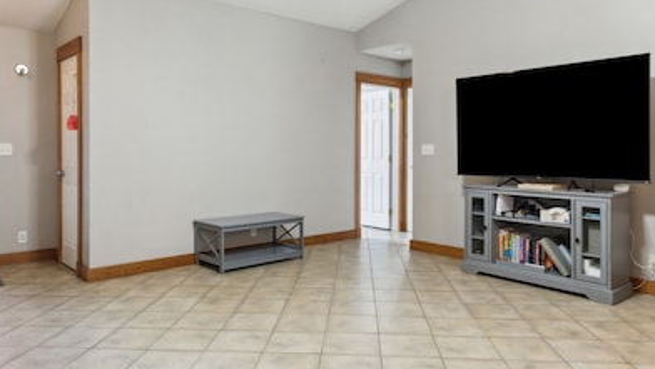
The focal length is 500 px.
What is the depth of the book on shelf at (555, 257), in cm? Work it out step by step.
Opposite edges: (546, 237), (569, 276)
Real size ≈ 36.5 cm
Size in the image = √((569 - 546)² + (276 - 237)²) = 45 px
Depth = focal length · real size / size in the image = 500 · 36.5 / 45 = 405.6 cm
